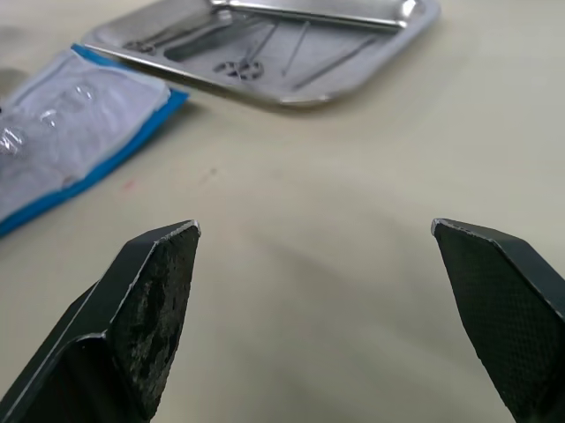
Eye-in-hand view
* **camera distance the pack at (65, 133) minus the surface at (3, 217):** 51 mm
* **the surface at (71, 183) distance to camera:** 229 mm
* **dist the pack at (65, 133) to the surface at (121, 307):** 259 mm
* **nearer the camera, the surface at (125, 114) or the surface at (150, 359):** the surface at (150, 359)
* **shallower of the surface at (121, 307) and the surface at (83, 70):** the surface at (121, 307)
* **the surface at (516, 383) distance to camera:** 65 mm
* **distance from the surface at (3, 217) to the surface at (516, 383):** 265 mm
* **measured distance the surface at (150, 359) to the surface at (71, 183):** 205 mm
